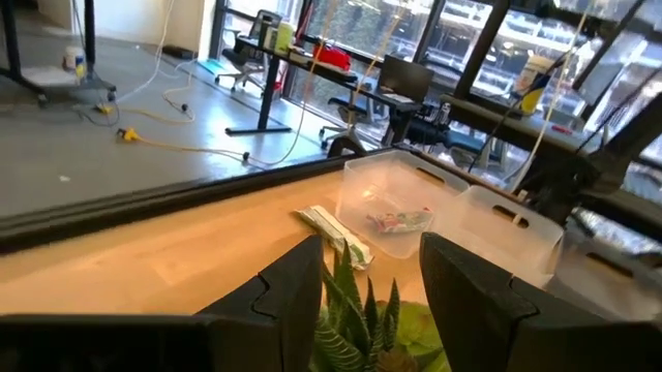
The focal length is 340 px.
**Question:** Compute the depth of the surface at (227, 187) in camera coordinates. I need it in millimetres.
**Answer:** The surface at (227, 187) lies at roughly 447 millimetres from the camera.

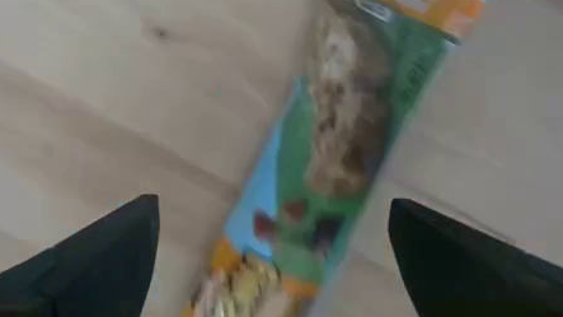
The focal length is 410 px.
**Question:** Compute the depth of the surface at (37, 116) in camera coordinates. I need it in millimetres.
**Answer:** The surface at (37, 116) lies at roughly 112 millimetres from the camera.

